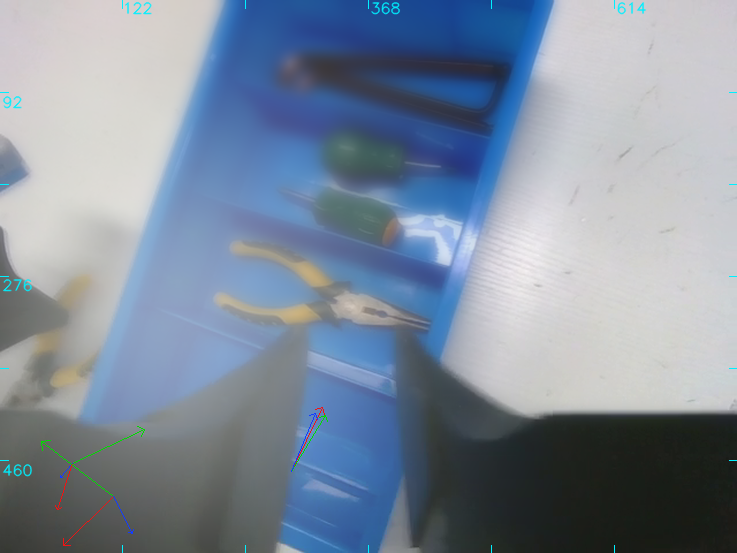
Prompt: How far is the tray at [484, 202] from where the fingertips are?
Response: around 0.129 m

